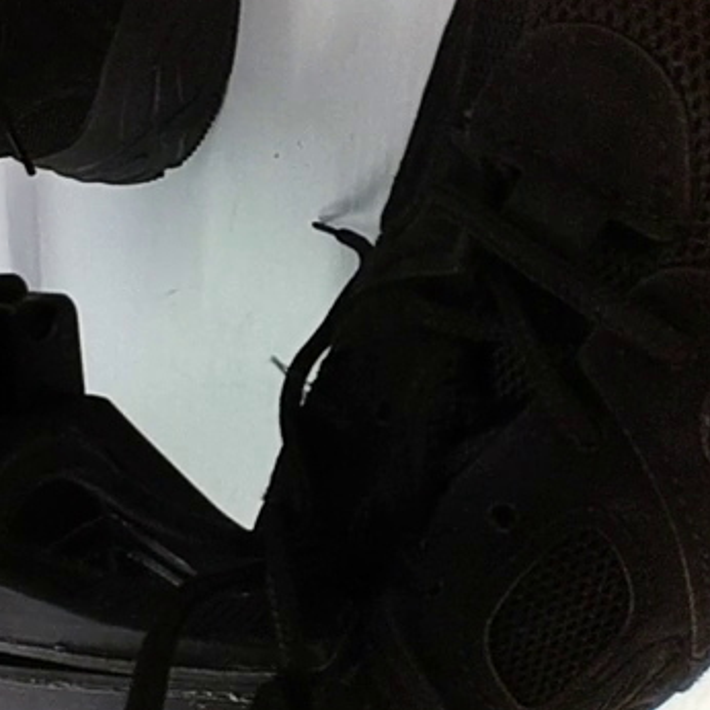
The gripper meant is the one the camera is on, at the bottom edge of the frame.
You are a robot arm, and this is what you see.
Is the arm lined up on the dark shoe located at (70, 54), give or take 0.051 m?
nope
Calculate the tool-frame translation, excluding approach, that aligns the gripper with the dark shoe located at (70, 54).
left by 0.076 m / up by 0.081 m
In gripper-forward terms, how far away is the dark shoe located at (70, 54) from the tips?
0.162 m
